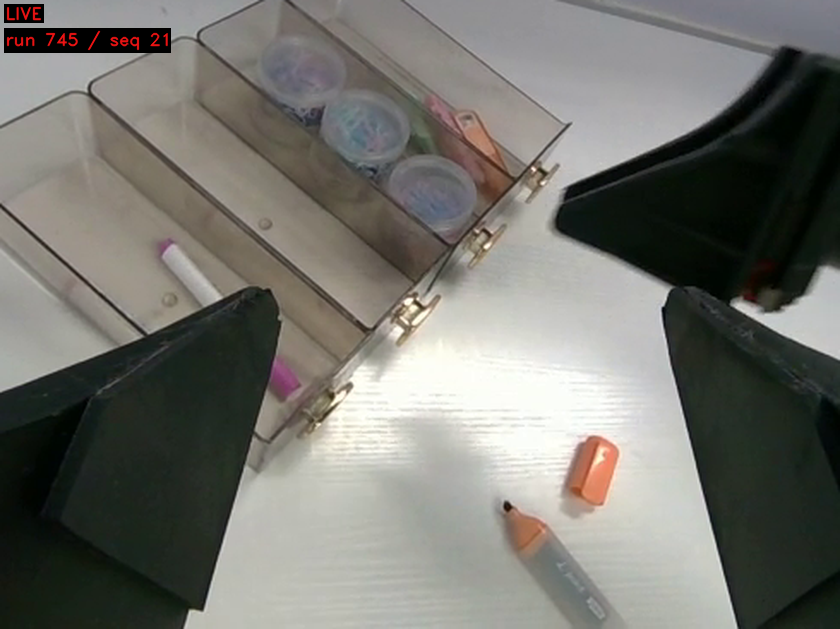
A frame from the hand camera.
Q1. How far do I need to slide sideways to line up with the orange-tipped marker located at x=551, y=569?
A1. About 38 millimeters right.

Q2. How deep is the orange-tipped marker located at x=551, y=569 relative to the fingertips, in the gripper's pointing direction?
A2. That'd be 7 millimeters.

